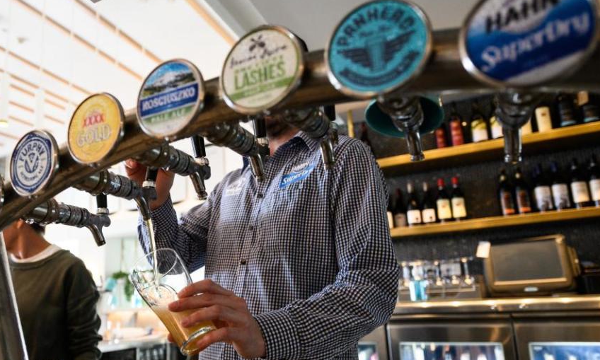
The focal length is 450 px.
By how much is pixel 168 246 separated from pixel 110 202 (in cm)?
460

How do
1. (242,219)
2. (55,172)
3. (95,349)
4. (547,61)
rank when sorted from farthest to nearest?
1. (95,349)
2. (242,219)
3. (55,172)
4. (547,61)

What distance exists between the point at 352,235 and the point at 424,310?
1750 millimetres

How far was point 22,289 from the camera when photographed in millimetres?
1539

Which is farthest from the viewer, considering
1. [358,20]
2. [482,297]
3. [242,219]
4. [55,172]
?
[482,297]

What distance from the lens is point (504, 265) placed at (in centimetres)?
252

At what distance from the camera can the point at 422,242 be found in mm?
3278

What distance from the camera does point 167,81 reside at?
0.45 m

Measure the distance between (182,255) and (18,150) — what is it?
0.68 m

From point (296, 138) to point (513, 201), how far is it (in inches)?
90.8

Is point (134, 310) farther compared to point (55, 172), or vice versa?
point (134, 310)

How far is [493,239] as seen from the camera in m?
3.00

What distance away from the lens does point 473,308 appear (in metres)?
2.29

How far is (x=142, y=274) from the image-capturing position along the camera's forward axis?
0.75m

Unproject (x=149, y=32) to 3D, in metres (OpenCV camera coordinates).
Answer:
(-0.93, -0.91, 2.76)

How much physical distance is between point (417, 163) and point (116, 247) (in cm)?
491

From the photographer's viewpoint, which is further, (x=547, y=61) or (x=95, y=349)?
(x=95, y=349)

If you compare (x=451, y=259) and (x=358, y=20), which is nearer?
(x=358, y=20)

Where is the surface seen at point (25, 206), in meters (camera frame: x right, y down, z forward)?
(-0.34, 0.03, 0.56)

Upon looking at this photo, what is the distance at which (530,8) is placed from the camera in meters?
0.31

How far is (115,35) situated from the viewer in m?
2.91

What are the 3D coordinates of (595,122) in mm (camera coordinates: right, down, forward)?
(1660, -327, 2589)

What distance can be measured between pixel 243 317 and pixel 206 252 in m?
0.71
